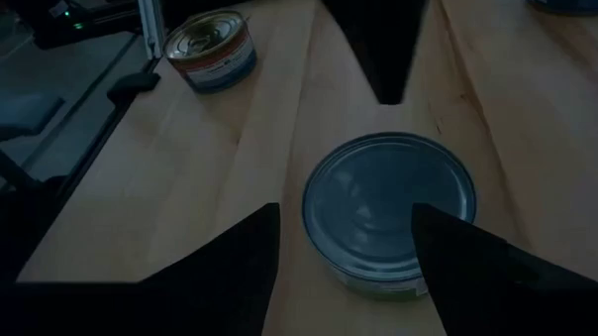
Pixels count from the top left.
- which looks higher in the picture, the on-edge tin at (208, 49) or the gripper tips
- the on-edge tin at (208, 49)
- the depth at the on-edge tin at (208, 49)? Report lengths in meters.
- 0.294 meters
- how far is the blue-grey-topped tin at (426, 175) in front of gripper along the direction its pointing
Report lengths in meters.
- 0.052 meters
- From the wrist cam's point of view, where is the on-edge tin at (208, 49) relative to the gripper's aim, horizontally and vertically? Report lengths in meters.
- 0.113 meters left; 0.047 meters up
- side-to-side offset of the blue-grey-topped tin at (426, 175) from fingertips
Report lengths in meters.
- 0.043 meters right
